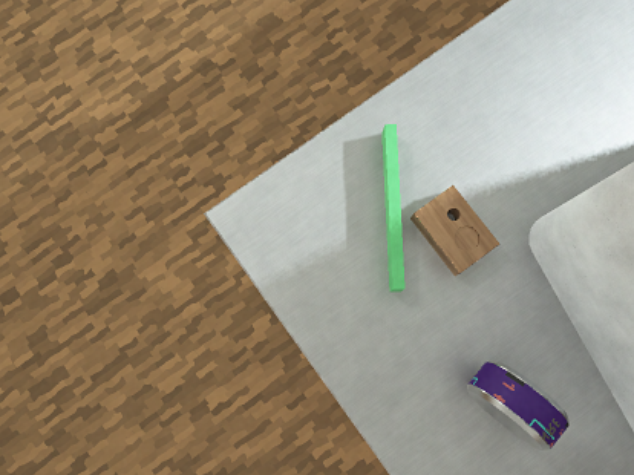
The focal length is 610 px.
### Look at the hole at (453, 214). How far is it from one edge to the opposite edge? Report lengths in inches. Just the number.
0.5

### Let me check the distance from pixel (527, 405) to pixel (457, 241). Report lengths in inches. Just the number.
6.5

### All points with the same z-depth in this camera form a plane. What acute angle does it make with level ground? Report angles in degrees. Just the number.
11

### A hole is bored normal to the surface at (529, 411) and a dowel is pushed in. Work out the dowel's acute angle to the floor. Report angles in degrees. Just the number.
88

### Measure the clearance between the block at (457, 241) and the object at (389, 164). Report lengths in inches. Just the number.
0.5

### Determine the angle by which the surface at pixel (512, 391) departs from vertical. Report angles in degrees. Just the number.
61

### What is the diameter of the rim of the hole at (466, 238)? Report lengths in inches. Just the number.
0.9

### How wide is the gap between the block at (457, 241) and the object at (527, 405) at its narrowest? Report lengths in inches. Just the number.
3.3

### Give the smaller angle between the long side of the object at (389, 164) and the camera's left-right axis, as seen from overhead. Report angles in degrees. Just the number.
88

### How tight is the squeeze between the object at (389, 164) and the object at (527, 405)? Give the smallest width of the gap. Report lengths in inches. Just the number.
3.8

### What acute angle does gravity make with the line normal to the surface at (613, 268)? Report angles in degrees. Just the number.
90

